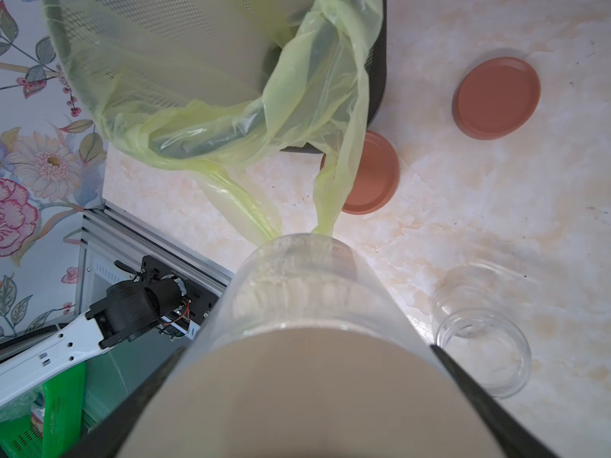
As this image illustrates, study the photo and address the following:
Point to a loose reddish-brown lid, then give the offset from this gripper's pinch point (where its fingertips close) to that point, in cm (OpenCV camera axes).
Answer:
[495, 97], offset (21.7, -18.8, 19.0)

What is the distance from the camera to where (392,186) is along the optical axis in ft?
0.83

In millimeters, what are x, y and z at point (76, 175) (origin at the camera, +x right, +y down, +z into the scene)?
(-519, -114, 580)

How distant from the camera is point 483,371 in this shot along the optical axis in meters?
0.35

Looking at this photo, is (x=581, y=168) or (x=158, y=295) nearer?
(x=581, y=168)

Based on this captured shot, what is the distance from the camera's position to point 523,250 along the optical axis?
1.039 ft

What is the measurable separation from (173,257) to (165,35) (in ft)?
1.34

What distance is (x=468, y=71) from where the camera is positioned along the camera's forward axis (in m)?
0.31

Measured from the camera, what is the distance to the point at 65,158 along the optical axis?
0.55 meters

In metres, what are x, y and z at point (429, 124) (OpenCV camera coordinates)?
(0.163, -0.129, 0.331)

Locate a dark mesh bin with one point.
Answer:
(379,79)

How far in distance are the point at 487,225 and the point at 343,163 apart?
28.1 centimetres

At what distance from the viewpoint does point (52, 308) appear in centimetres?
64.0

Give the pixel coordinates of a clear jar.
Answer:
(306, 277)

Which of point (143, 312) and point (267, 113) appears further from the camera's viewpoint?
point (143, 312)

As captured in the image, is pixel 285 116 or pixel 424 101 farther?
pixel 424 101

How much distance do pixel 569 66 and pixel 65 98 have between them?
0.82 m

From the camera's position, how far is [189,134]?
0.469ft

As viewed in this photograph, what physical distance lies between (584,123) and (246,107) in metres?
0.38

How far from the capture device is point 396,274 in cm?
37.7
